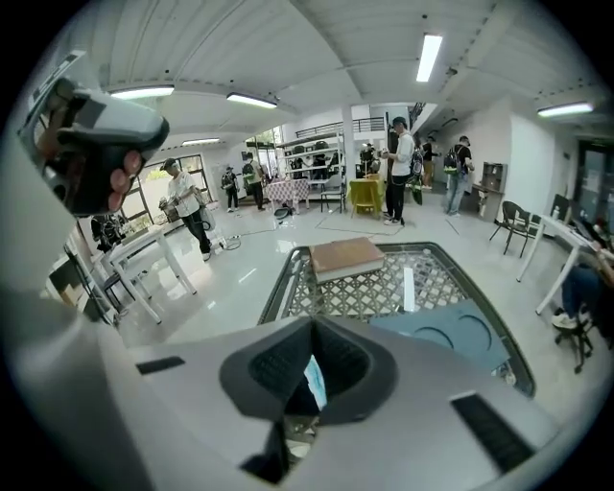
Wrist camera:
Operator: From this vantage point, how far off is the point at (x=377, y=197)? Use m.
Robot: about 2.375 metres
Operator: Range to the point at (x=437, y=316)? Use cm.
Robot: about 18.9 centimetres
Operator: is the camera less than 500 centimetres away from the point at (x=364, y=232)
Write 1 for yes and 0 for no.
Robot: 1
